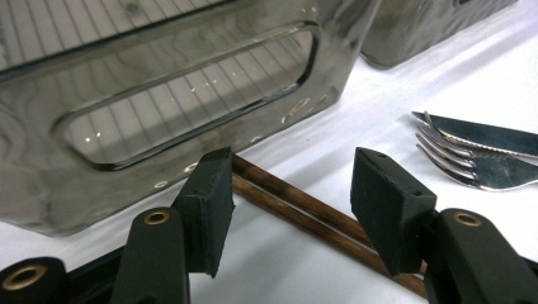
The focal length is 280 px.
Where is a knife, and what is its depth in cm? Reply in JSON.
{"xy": [506, 141], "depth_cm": 13.9}
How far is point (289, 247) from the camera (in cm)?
11.6
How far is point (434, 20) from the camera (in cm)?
14.8
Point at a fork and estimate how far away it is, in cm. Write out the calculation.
Location: (487, 170)
Edge pixels: (419, 139), (522, 184)
Apparent size = √((522 − 419)² + (184 − 139)²) = 112 px
Physical size ≈ 5.2 cm
Depth = focal length × physical size / apparent size = 280 × 5.2 / 112 = 13.0 cm
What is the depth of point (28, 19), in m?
0.172
